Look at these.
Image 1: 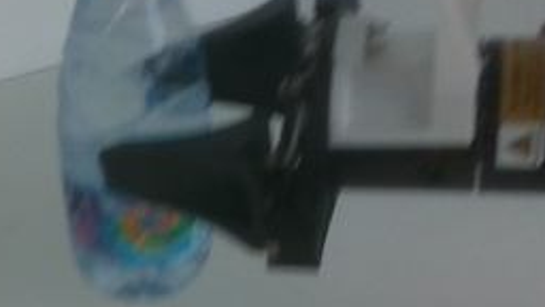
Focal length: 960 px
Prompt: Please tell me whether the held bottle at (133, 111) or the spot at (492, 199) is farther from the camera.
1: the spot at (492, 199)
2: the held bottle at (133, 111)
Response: 1

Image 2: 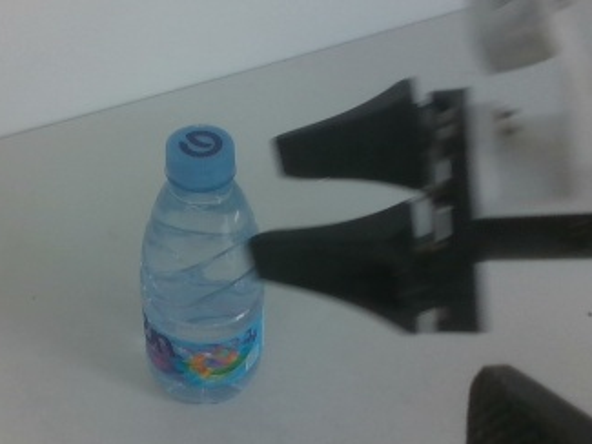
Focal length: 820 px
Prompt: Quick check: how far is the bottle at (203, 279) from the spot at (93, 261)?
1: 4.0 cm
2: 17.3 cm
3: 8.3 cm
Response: 2

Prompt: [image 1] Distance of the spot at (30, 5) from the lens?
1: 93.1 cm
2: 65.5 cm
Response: 2

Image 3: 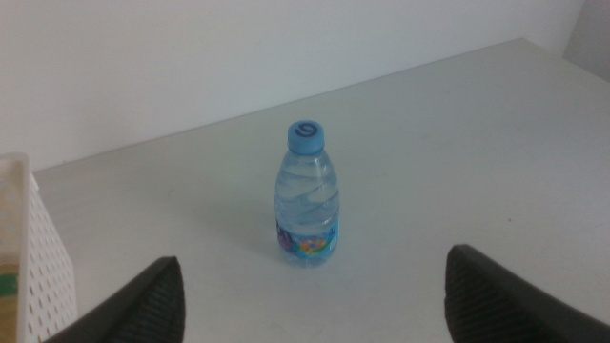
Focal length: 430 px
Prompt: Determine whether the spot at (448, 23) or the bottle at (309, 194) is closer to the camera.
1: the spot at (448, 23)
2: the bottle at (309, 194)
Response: 2

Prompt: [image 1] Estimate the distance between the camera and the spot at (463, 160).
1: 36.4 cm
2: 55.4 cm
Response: 1

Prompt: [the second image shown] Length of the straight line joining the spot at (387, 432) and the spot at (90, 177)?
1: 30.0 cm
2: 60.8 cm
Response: 1

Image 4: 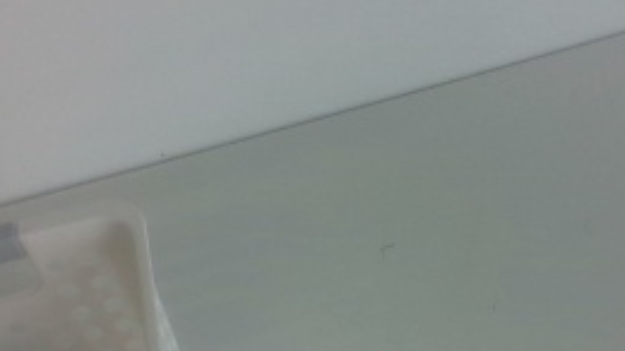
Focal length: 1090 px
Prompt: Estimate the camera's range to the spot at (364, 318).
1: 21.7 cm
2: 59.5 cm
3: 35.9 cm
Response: 2

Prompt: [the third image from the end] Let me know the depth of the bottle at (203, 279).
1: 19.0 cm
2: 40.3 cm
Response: 2

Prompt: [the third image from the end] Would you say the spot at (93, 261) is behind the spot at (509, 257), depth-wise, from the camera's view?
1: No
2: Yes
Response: 2

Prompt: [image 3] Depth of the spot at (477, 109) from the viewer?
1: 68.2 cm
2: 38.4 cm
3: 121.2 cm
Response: 1

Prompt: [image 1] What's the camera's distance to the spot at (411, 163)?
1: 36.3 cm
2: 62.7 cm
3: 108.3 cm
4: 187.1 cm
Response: 1

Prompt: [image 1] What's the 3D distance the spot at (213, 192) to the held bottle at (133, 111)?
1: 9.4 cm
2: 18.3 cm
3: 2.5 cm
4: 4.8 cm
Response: 4

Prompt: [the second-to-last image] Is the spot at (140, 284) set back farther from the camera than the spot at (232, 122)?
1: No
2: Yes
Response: 1

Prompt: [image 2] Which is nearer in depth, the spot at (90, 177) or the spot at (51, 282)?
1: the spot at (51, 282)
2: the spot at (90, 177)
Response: 1

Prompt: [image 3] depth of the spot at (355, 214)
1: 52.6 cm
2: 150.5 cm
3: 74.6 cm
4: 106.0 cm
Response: 1

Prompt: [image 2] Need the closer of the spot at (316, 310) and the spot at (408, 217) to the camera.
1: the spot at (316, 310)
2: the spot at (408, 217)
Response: 2

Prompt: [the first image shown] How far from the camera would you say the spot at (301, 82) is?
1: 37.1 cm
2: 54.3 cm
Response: 1

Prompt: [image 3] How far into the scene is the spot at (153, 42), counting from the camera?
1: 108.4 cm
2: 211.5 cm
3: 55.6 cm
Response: 3

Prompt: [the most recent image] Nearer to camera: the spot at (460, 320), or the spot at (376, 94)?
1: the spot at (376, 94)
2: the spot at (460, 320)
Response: 2

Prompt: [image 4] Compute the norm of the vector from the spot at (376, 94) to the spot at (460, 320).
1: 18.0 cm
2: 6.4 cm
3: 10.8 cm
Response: 1

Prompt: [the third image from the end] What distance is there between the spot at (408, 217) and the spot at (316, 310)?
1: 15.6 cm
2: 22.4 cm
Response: 2

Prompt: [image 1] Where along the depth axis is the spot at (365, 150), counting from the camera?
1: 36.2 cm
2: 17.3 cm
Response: 1

